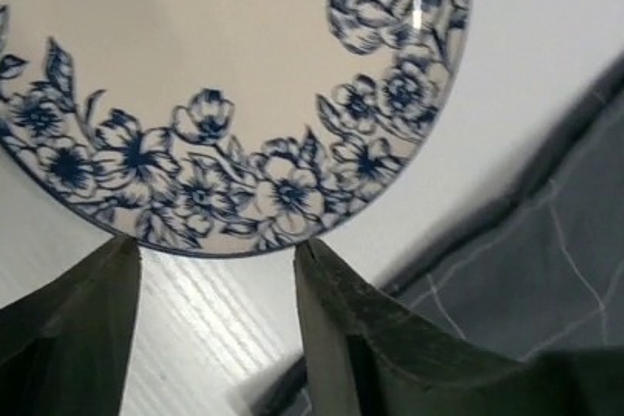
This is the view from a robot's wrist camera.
In terms of distance from the viewer, the cloth seen at 603,252 is, compared with the plate seen at 201,0, farther.
The side of the image the cloth seen at 603,252 must move toward to reach the plate seen at 201,0 is the left.
Vertical direction in the photo, the plate seen at 201,0 to the cloth seen at 603,252: down.
